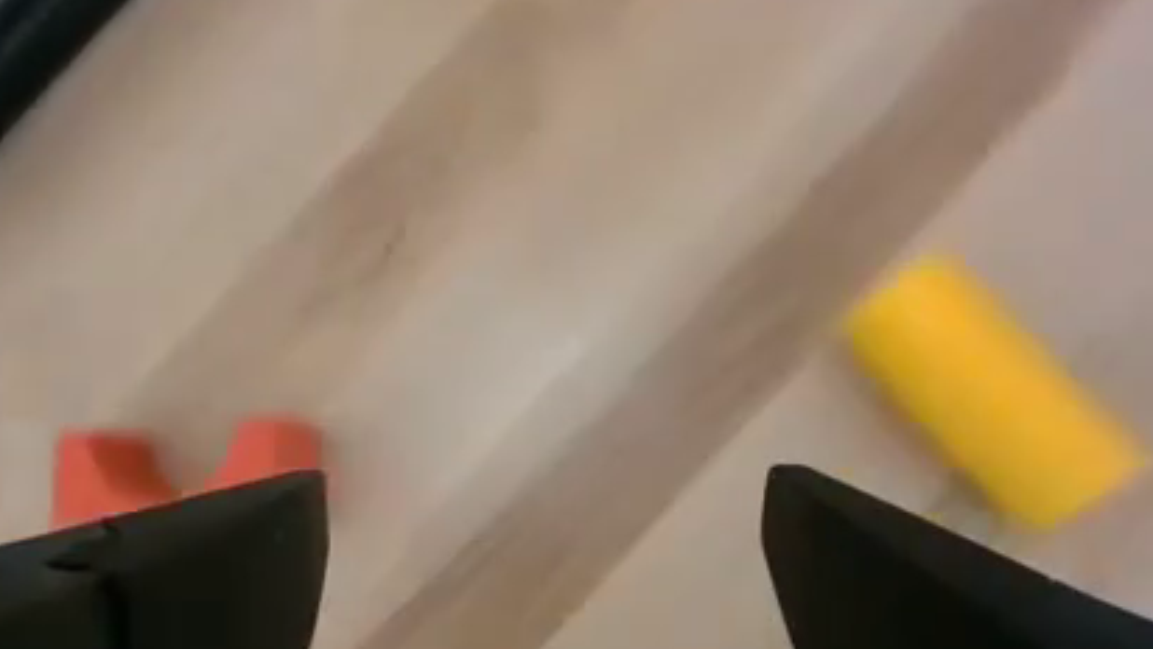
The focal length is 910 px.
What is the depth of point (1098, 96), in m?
0.221
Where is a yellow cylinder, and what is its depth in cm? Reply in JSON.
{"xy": [958, 362], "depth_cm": 19.3}
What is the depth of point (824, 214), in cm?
22.9
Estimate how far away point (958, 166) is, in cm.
22.5
